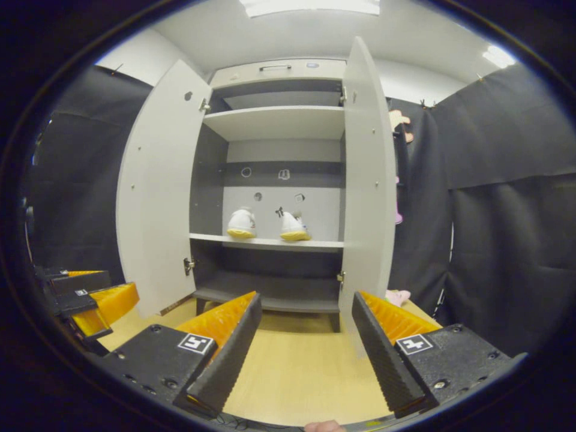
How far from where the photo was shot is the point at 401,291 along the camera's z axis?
66.0 cm

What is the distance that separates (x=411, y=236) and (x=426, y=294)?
1.545ft

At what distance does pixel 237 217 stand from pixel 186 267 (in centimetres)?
25.5

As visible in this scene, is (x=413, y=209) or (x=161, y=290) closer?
(x=161, y=290)

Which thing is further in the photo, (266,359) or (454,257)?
(454,257)

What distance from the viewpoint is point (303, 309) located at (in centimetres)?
48.1

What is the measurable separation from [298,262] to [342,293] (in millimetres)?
328

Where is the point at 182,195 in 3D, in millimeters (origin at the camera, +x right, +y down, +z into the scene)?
(-315, -69, 509)

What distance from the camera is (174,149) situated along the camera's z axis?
43.4 centimetres

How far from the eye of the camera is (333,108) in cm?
48.9

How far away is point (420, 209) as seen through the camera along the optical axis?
2.934ft

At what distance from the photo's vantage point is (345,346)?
0.414 metres

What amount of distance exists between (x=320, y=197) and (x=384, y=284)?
1.871 ft

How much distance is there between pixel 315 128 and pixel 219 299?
736 mm

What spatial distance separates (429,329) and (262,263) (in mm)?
762

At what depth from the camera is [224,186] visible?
81.6 centimetres

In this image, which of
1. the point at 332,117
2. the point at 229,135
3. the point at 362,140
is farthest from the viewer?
the point at 229,135

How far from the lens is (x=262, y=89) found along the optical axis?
0.571m

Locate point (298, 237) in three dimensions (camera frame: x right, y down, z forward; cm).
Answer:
(2.7, 6.2, 48.9)

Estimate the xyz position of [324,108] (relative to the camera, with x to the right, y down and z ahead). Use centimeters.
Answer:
(10.4, -37.1, 49.2)

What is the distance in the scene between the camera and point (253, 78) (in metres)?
0.500

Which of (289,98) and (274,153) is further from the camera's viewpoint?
(274,153)

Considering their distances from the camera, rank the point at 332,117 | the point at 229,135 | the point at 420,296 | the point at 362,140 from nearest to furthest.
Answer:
the point at 362,140 < the point at 332,117 < the point at 229,135 < the point at 420,296
